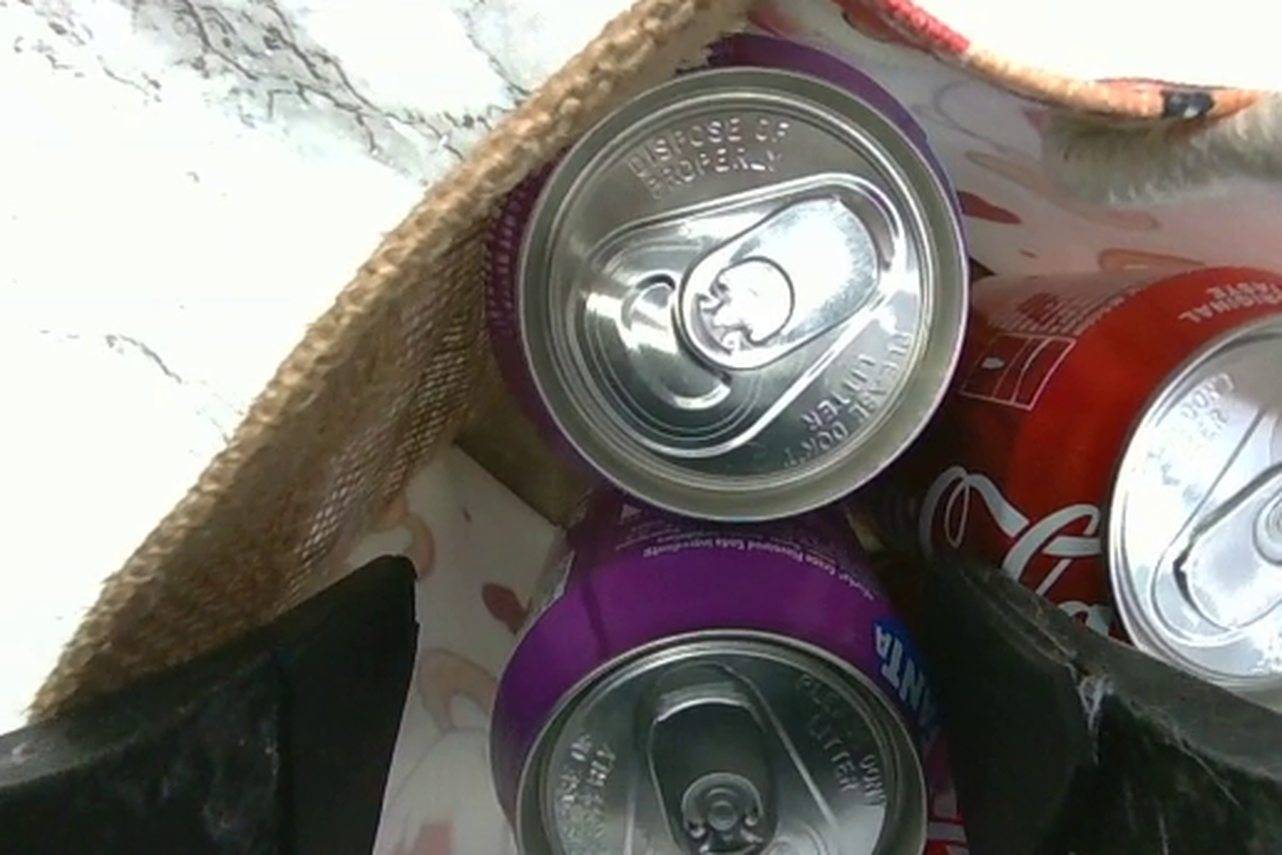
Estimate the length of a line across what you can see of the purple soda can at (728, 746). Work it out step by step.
True size ≈ 5.3 cm
Opposite edges: (493, 725), (919, 764)
Size in the image = sqrt((919 - 493)^2 + (764 - 725)^2) = 428 px
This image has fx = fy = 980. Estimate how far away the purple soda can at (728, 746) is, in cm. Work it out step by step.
Depth = focal length * true size / size in the image = 980 * 5.3 / 428 = 12.1 cm
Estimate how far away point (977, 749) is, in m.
0.122
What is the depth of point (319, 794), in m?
0.109
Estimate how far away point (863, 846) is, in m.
0.120
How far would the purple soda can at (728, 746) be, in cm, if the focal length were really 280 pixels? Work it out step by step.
Depth = focal length * true size / size in the image = 280 * 5.3 / 428 = 3.5 cm
